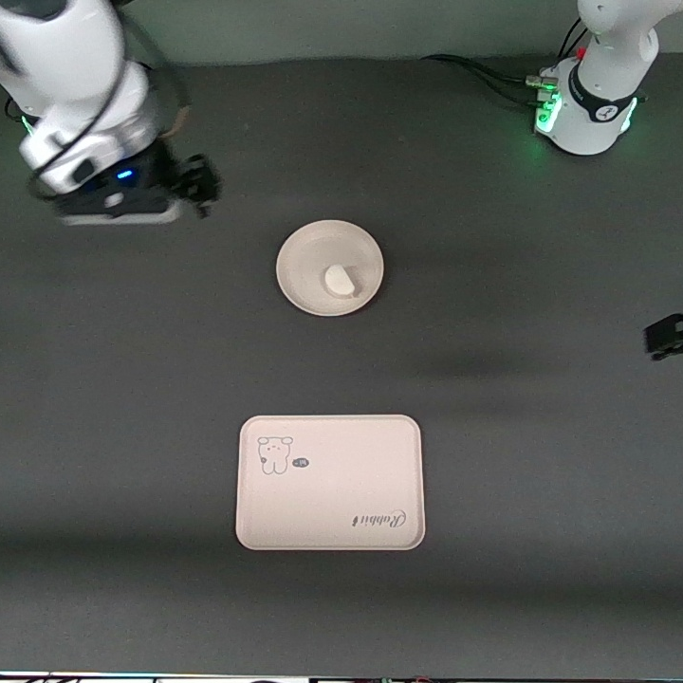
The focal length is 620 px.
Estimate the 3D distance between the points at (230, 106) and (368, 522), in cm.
87.9
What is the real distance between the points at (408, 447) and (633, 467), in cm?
36.6
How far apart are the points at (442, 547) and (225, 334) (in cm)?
52.0
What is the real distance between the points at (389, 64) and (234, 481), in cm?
92.3
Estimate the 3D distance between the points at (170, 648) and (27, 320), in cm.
63.5
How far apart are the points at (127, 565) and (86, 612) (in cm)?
9.0
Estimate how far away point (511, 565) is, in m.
0.97
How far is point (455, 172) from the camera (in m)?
1.23
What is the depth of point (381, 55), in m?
1.33
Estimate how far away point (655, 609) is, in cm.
93.6
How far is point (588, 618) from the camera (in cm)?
94.0
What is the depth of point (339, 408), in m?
1.07
